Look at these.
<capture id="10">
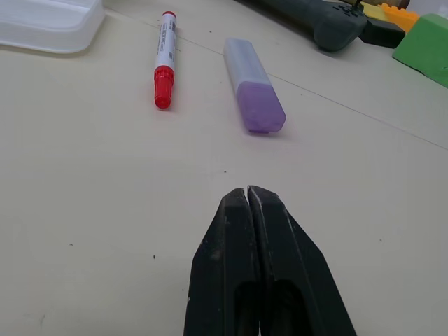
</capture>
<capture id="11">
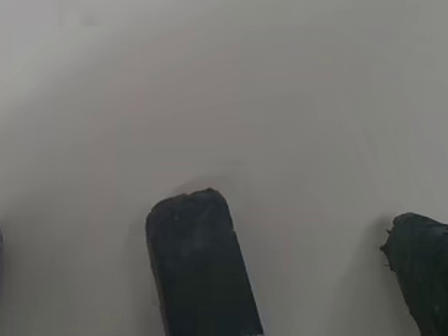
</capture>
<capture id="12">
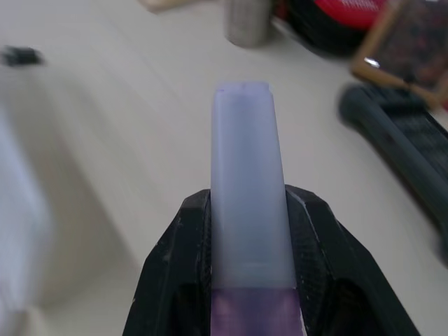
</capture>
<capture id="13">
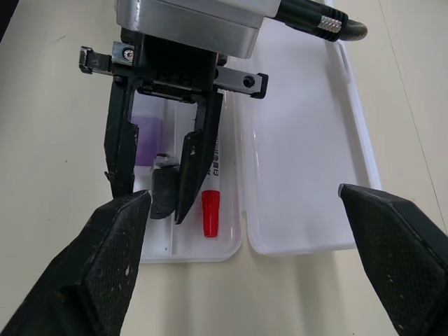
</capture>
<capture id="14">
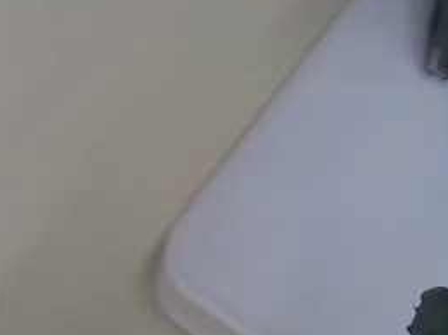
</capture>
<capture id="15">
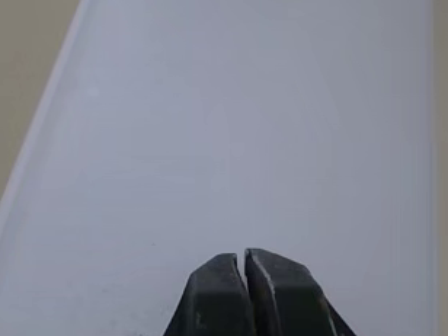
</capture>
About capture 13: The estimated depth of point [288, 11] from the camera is 4.5 inches.
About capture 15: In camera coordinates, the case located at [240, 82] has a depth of 5.3 inches.
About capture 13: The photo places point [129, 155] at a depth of 5.6 inches.
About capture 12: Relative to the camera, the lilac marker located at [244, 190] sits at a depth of 3.4 inches.
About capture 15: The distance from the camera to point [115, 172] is 4.5 inches.
